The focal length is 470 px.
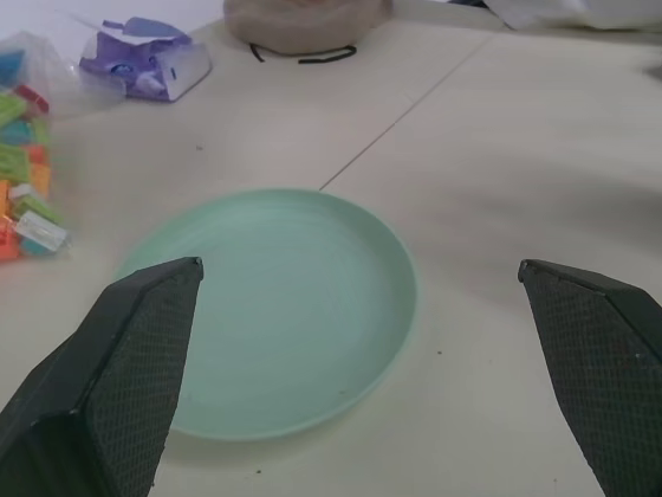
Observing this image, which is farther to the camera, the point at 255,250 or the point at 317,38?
the point at 317,38

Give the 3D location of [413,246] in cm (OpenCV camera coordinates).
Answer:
(5.7, -0.1, 32.6)

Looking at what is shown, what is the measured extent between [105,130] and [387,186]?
299mm

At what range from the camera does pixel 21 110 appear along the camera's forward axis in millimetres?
388

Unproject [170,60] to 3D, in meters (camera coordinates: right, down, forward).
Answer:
(-0.172, -0.202, 0.493)

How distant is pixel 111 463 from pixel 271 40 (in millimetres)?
594

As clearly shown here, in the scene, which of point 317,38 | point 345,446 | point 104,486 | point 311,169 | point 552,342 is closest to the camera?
point 104,486

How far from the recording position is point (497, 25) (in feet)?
2.086

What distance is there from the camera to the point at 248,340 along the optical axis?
10.68 inches

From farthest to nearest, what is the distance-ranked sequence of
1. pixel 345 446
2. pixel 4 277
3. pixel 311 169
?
pixel 311 169 → pixel 4 277 → pixel 345 446

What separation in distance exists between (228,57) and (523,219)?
1.421 ft

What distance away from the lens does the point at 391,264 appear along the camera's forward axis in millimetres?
299

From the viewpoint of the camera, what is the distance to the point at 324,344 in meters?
0.265

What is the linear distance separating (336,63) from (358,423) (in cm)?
45.7

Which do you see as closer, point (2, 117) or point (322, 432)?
point (322, 432)

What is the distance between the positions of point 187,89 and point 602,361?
1.749 feet

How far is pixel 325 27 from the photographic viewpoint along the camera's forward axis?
572 millimetres

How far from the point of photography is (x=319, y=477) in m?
0.216

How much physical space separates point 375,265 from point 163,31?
1.304 ft

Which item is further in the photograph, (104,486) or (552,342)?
(552,342)

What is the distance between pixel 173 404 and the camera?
8.4 cm

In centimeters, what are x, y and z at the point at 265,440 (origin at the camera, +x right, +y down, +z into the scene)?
(-3.2, 9.4, 22.9)

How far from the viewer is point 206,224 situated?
1.102 feet
